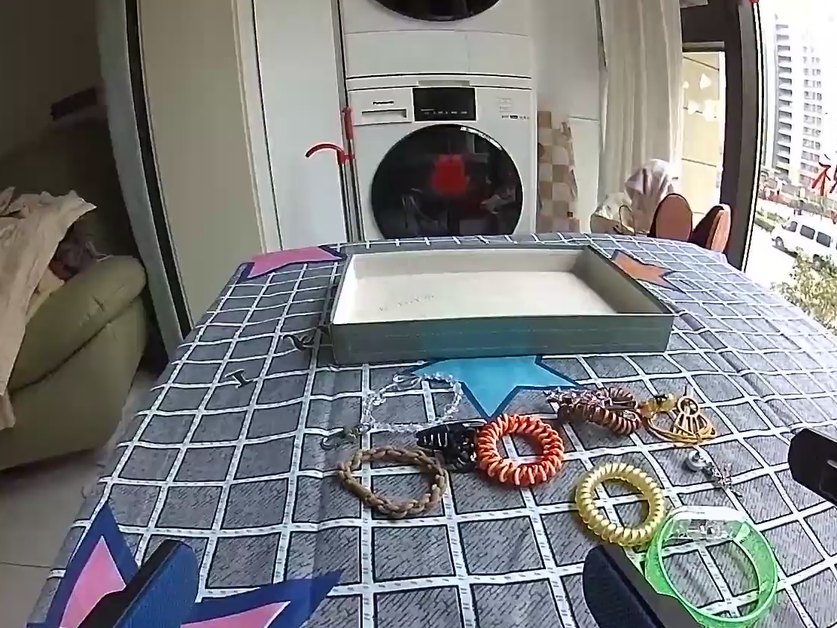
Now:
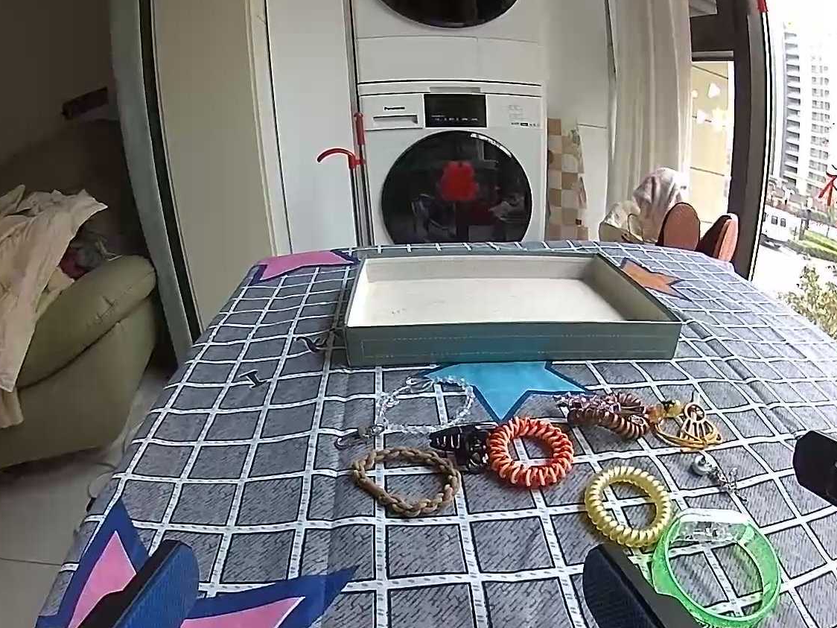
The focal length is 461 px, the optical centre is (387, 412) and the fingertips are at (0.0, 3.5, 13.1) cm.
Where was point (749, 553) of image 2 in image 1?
[745, 550]
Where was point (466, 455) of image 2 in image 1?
[454, 454]
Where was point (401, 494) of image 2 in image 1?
[388, 494]
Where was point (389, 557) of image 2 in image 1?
[375, 560]
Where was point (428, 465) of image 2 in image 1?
[415, 465]
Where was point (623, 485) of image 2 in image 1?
[615, 482]
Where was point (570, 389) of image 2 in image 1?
[560, 384]
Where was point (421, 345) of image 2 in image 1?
[409, 341]
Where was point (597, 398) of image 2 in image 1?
[588, 393]
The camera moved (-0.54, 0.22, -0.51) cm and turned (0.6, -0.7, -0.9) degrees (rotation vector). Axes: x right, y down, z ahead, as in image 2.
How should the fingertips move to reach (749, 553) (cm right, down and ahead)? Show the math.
Match in image 1: (745, 550)
Lens distortion: too large to triangulate
Depth ≈ 18.5 cm
Right of the camera ≈ 19.8 cm
Down from the camera ≈ 7.7 cm
Offset = (right, down, depth) − fingertips = (19.8, 7.7, 18.5) − (0.0, 3.5, 13.1) = (19.8, 4.2, 5.4) cm
If I closed now, would that point be between the fingertips? no
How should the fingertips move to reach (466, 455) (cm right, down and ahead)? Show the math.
Match in image 1: (454, 454)
Lens distortion: small
Without the rotation = (454, 454) rotated by (-0.6, 0.7, 0.9) degrees = (459, 460)
Parallax in x = 459 − 466 = -7 px, too small to triangulate
Depth ≈ 26.5 cm
Right of the camera = (x − centre x) × depth / focal length = (466 − 387) × 26.5 / 461 = 4.5 cm
Down from the camera = (y − centre y) × depth / focal length = (455 − 412) × 26.5 / 461 = 2.5 cm
Offset = (right, down, depth) − fingertips = (4.5, 2.5, 26.5) − (0.0, 3.5, 13.1) = (4.5, -1.0, 13.4) cm
If I closed now, would that point be between the fingertips? no
